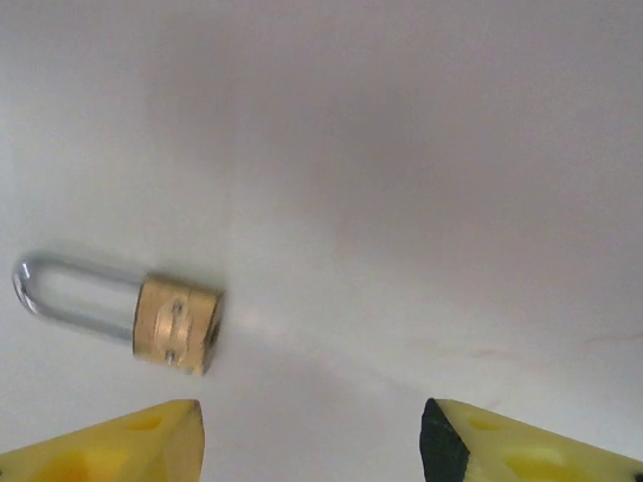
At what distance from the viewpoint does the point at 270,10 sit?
0.436 feet

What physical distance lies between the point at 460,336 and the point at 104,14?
0.148 m

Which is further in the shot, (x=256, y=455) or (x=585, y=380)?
(x=256, y=455)

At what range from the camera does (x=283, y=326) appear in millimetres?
158

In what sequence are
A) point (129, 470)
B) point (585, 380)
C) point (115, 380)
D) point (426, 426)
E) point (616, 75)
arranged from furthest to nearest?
point (115, 380) > point (585, 380) > point (616, 75) > point (426, 426) > point (129, 470)

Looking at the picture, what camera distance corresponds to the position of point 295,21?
0.133 m

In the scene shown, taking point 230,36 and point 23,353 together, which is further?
point 23,353

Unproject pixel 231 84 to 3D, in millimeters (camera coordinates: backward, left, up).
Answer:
(-139, 27, 47)

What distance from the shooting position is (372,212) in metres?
0.145

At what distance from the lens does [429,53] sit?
132mm

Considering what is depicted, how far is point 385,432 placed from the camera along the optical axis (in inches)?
6.49

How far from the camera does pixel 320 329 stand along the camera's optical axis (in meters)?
0.157

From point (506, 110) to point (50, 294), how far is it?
0.538 ft

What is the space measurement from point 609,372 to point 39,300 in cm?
19.8

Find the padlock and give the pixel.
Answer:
(177, 320)

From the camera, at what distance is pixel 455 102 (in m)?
0.134

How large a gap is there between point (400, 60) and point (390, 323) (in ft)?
0.265

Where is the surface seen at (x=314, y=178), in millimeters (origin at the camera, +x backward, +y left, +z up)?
(-144, 2, 19)
